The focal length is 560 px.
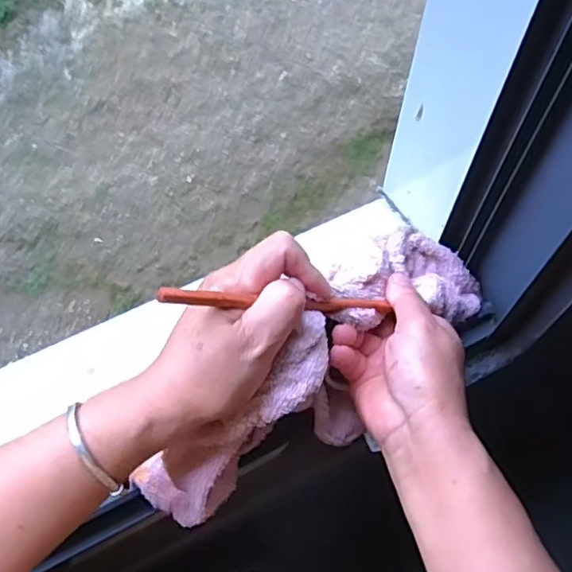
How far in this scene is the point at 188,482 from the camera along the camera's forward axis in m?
0.324

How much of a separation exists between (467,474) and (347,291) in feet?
0.415

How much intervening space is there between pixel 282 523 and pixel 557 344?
1.144m

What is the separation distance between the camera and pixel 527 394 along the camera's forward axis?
154.1cm

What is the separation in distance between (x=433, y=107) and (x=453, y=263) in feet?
0.362

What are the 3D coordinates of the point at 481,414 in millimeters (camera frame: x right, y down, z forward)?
(556, 364, 1584)

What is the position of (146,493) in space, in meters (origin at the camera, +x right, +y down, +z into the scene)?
(-0.089, 0.132, 0.350)

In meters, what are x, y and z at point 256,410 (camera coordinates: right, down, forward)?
(-0.016, 0.068, 0.304)

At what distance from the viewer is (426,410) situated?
30.4 centimetres

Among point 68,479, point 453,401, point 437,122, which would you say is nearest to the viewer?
point 68,479

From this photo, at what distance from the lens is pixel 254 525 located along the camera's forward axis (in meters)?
0.622

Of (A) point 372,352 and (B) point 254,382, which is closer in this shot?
(B) point 254,382

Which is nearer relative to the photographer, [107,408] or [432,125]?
[107,408]

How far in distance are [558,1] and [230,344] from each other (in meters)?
0.213

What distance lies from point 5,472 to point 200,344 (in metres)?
0.112

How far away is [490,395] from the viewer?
157.4 centimetres

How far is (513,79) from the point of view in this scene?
286mm

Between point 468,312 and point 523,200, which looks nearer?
point 523,200

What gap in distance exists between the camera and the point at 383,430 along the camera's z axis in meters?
0.322

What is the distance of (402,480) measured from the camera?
1.031 ft

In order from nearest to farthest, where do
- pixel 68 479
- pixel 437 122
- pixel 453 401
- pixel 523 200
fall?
pixel 68 479 → pixel 453 401 → pixel 523 200 → pixel 437 122

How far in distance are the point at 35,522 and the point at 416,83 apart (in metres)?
0.348

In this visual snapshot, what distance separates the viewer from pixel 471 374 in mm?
433
